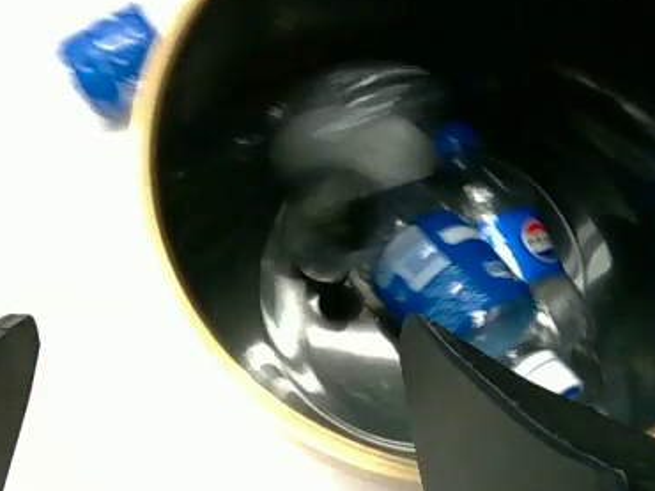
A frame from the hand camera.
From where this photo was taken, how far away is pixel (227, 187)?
around 369 mm
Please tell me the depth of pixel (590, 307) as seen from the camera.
around 392 mm
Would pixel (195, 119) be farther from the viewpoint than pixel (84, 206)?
no
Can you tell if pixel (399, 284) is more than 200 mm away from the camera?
yes
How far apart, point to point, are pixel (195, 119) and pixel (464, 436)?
around 209 mm
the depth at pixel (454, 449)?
around 117 mm
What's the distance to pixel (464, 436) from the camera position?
around 112 mm
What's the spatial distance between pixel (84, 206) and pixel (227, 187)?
around 201 mm
